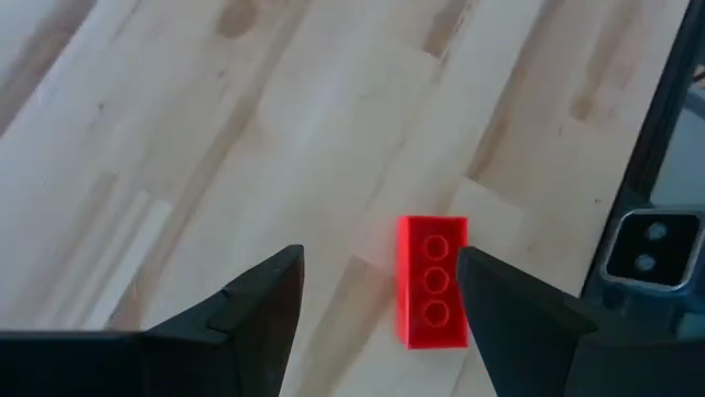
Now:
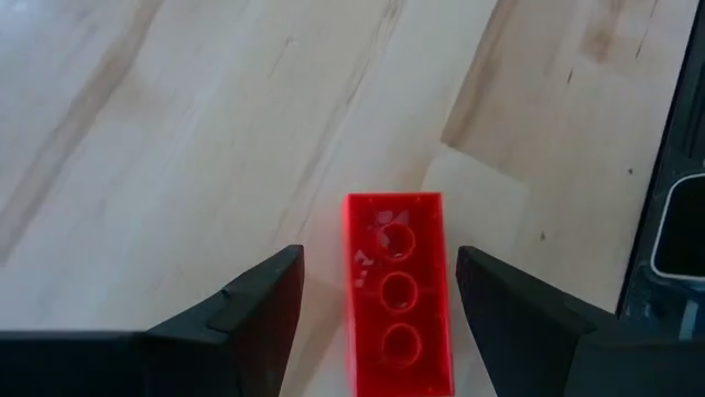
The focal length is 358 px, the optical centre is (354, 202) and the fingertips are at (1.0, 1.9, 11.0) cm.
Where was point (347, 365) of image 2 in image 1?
[400, 326]
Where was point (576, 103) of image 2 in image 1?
[562, 151]
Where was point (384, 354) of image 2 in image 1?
[425, 319]
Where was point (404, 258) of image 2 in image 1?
[441, 259]
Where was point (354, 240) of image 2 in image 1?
[412, 248]
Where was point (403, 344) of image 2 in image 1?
[437, 313]
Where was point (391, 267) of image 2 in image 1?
[432, 264]
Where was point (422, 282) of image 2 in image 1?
[451, 274]
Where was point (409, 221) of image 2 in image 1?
[445, 235]
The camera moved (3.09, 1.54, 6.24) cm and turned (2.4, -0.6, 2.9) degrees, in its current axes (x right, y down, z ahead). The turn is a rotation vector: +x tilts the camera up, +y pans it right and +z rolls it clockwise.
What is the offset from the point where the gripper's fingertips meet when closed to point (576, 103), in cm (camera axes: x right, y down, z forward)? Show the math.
Match in image 1: (562, 151)
Lens distortion: small
Corrected for the turn = (562, 151) rotated by (-2.4, 0.6, -2.9) degrees = (563, 155)
Shift in y = 155 - 103 = 52 px
Pixels from centre = 155 - 202 = -47 px
Depth = (focal length * move down - pixels from centre * move ahead) / shift = (358 * 1.54 - (-47) * 6.24) / 52 = (551.32 - (-293.28)) / 52 = 844.6 / 52 = 16.2 cm
Right of the camera ~ 10.2 cm
Down from the camera ~ -4.5 cm
From the fingertips = (right, down, depth) - fingertips = (10.2, -4.5, 16.2) - (1.0, 1.9, 11.0) = (9.2, -6.4, 5.2) cm
If I closed now, would that point be between the fingertips? no
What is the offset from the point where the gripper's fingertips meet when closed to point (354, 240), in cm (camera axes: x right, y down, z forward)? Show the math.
Match in image 1: (412, 248)
Lens distortion: small
Corrected for the turn = (412, 248) rotated by (-2.4, 0.6, -2.9) degrees = (419, 260)
Shift in x = 419 - 354 = 65 px
Pixels from centre = 419 - 354 = 65 px
Depth = (focal length * move right - pixels from centre * move ahead) / shift = (358 * 3.09 - 65 * 6.24) / 65 = (1106.22 - 405.6) / 65 = 700.62 / 65 = 10.8 cm
Right of the camera = (x - centre x) * depth / focal length = (354 - 354) * 10.8 / 358 = 0.0 cm
Down from the camera = (y - centre y) * depth / focal length = (240 - 202) * 10.8 / 358 = 1.1 cm
From the fingertips = (right, down, depth) - fingertips = (0.0, 1.1, 10.8) - (1.0, 1.9, 11.0) = (-1.0, -0.8, -0.2) cm
If I closed now, would that point be between the fingertips? yes
